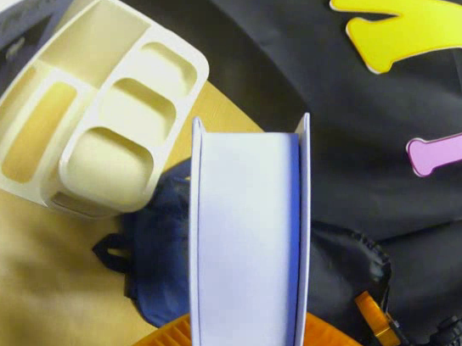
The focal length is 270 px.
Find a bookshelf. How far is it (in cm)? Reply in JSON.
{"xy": [67, 118], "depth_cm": 31.4}
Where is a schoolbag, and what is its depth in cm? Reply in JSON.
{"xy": [158, 254], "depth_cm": 37.3}
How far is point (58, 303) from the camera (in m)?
0.281
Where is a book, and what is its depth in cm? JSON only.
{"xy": [247, 270], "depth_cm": 9.2}
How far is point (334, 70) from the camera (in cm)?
46.0
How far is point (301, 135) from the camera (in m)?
0.096
